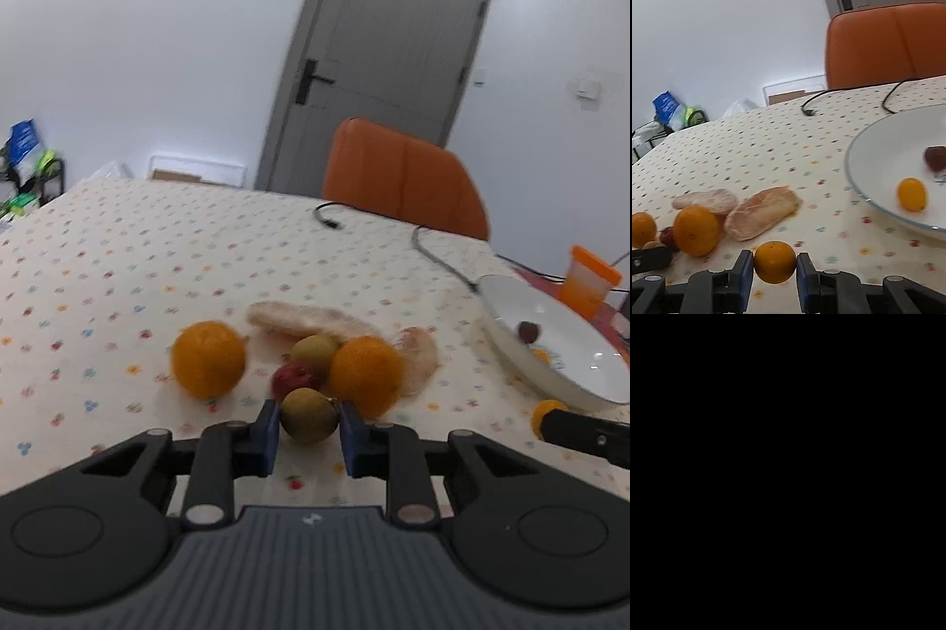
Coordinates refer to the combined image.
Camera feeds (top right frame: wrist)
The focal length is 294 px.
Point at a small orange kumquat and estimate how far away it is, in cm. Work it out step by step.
Position in the image: (775, 261)
Edge pixels: (775, 241), (775, 284)
Apparent span = 284 - 241 = 43 px
True span ≈ 2.0 cm
Depth = focal length · true span / apparent span = 294 · 2.0 / 43 = 13.7 cm
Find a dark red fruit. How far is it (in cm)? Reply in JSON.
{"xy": [936, 158], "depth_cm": 23.6}
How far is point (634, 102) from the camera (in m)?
2.08
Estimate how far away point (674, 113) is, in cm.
186.8
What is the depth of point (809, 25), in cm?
150.5
